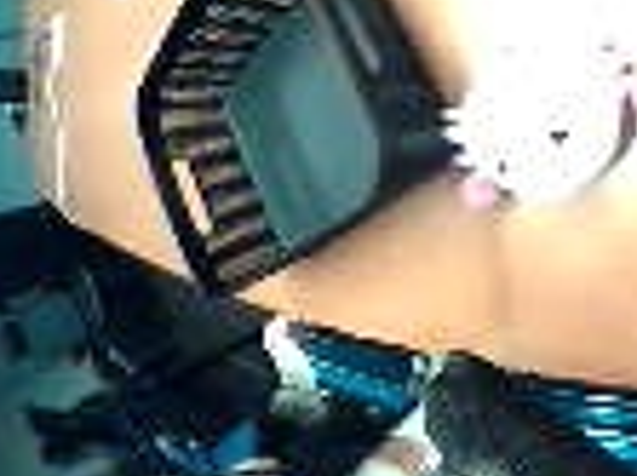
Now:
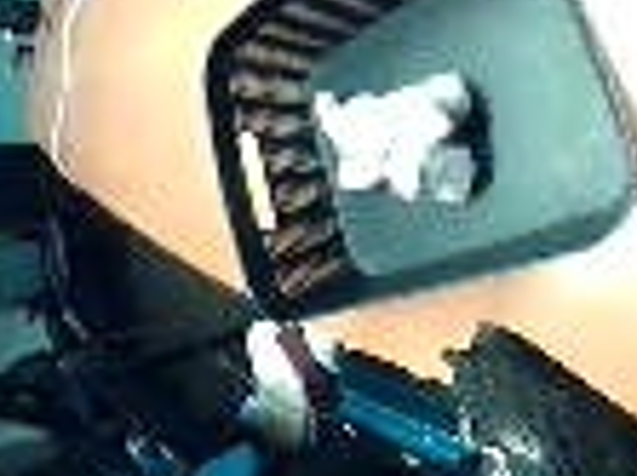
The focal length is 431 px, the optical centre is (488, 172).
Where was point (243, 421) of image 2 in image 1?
[275, 413]
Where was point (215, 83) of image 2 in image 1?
[145, 123]
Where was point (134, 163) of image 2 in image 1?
[125, 196]
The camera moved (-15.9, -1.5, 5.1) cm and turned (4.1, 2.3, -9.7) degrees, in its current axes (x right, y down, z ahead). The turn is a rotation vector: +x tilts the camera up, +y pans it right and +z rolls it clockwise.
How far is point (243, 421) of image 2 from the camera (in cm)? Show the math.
In image 1: (275, 413)
Lens distortion: too large to triangulate
Depth ≈ 119.6 cm
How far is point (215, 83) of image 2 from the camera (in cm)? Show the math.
In image 1: (145, 123)
Lens distortion: too large to triangulate
Depth ≈ 39.9 cm
